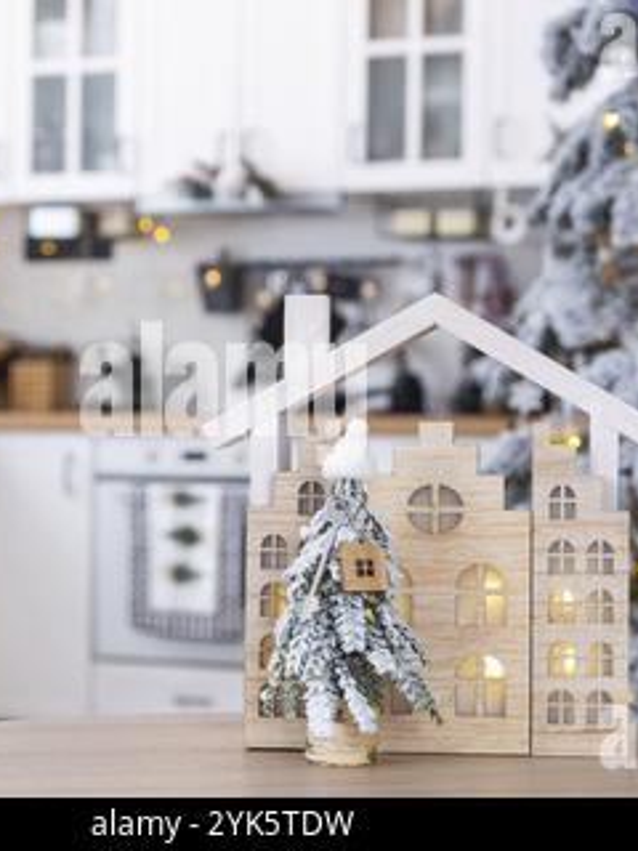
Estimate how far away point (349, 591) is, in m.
1.684
